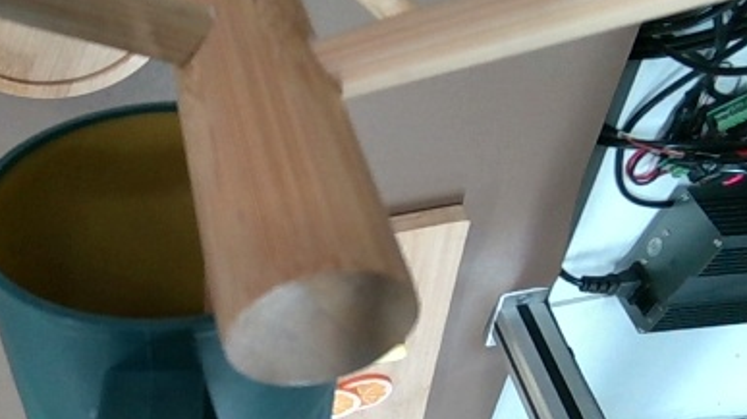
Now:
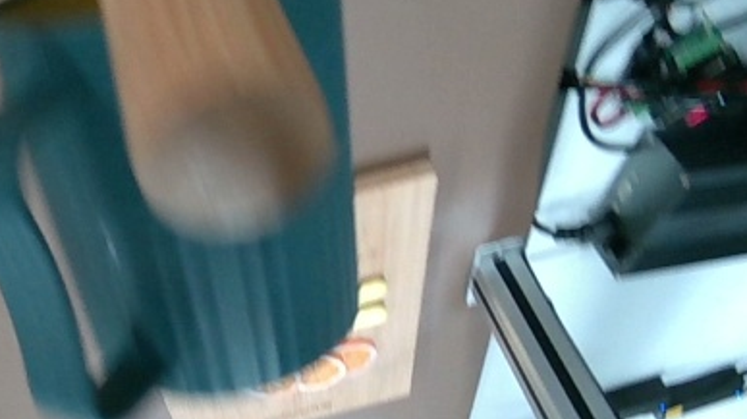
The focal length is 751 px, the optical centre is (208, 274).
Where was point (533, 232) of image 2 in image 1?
[559, 281]
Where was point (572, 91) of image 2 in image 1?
[610, 147]
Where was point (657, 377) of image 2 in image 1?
out of view
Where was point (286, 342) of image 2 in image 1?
moved
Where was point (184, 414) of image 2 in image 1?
out of view
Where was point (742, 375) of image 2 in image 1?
out of view
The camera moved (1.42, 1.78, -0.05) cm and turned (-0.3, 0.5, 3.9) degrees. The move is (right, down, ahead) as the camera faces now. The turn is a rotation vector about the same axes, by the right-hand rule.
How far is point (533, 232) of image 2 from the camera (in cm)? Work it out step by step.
Same point in image 1: (559, 281)
Lens distortion: small
Corrected for the turn = (559, 281) rotated by (0.3, -0.5, -3.9) degrees = (551, 253)
Disparity in y = 253 − 232 = 21 px
Pixels from centre = 253 − 274 = -21 px
Depth = (focal length × move down − pixels from centre × move ahead) ÷ disparity = (751 × 1.78 − (-21) × (-0.05)) ÷ 21 = (1336.78 − 1.05) ÷ 21 = 1335.73 ÷ 21 = 63.6 cm
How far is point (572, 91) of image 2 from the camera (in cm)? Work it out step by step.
Same point in image 1: (610, 147)
Lens distortion: small
Corrected for the turn = (610, 147) rotated by (0.3, -0.5, -3.9) degrees = (592, 117)
Disparity in y = 117 − 91 = 26 px
Pixels from centre = 117 − 274 = -157 px
Depth = (focal length × move down − pixels from centre × move ahead) ÷ disparity = (751 × 1.78 − (-157) × (-0.05)) ÷ 26 = (1336.78 − 7.85) ÷ 26 = 1328.93 ÷ 26 = 51.1 cm
